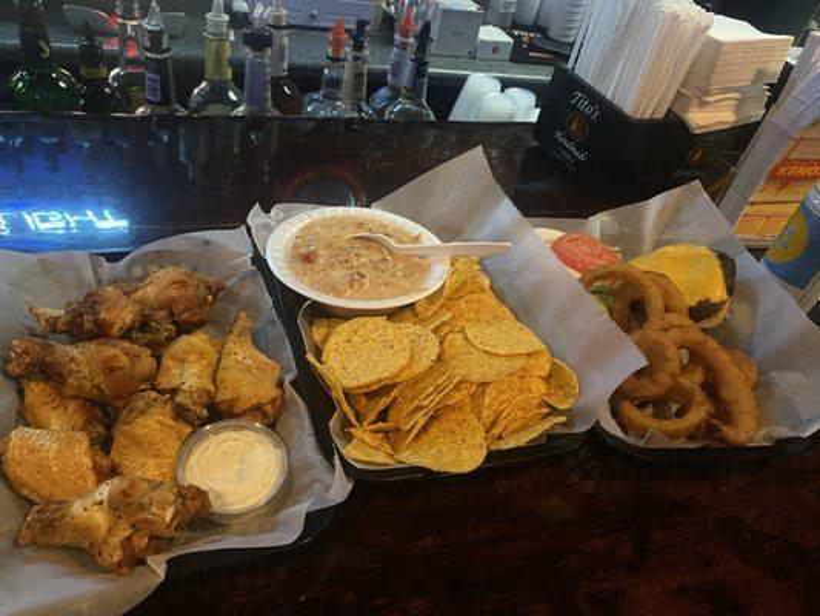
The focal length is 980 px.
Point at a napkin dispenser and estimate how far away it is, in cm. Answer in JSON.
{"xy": [622, 142], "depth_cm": 99.9}
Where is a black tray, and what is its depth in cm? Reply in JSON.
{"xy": [328, 408], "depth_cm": 72.3}
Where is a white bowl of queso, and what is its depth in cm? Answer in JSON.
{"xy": [353, 262], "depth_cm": 82.6}
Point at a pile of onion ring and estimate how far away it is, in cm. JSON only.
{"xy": [676, 364], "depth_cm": 74.7}
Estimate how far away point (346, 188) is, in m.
0.937
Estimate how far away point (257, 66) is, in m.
0.903
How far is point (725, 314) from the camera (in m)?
0.839
